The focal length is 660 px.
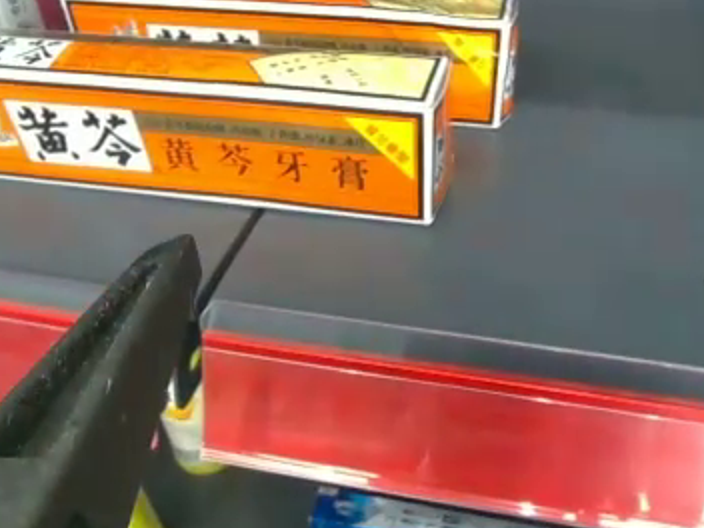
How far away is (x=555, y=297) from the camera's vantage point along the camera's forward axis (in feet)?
0.67

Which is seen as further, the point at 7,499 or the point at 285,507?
the point at 285,507

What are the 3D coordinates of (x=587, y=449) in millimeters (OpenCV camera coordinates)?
(68, 54, 183)

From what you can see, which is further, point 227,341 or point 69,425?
point 227,341

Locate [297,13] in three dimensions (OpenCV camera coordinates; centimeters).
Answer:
(-2.3, -10.5, 28.4)

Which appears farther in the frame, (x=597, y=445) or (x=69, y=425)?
(x=597, y=445)

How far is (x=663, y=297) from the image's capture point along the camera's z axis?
20.2 centimetres

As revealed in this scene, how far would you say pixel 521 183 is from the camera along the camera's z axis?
0.26 meters

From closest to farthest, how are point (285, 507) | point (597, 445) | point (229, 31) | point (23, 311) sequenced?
point (597, 445) → point (23, 311) → point (229, 31) → point (285, 507)

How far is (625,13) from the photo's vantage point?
0.38 metres

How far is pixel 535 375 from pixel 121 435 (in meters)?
0.13

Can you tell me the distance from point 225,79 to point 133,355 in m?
0.15

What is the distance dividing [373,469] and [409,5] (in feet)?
0.61

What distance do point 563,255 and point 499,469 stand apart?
0.08 metres

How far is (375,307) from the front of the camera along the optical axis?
20.5 cm

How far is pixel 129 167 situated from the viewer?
0.840 ft

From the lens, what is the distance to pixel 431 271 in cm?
21.7

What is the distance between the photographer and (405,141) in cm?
21.9

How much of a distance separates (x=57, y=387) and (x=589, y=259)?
0.18m

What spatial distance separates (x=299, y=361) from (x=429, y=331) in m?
0.04

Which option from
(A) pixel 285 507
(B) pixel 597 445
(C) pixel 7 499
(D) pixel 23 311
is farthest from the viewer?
(A) pixel 285 507

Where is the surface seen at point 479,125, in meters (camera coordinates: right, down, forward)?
(0.055, -0.060, 0.288)

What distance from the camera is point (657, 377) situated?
0.590ft
